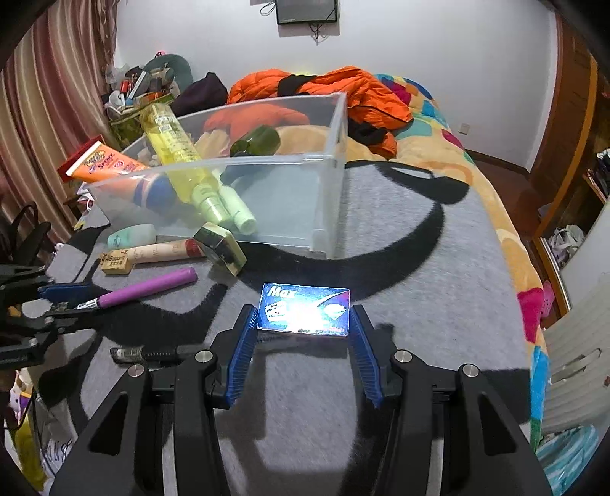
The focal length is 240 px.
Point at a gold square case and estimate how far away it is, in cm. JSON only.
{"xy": [221, 248], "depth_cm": 14.3}
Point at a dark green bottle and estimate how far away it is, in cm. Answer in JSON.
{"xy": [259, 140], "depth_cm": 23.1}
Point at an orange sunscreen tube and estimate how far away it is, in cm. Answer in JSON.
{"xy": [106, 163], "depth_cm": 16.9}
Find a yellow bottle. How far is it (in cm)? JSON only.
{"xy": [171, 140], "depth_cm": 19.7}
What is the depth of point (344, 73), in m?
0.625
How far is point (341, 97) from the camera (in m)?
0.192
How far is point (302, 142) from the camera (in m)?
0.248
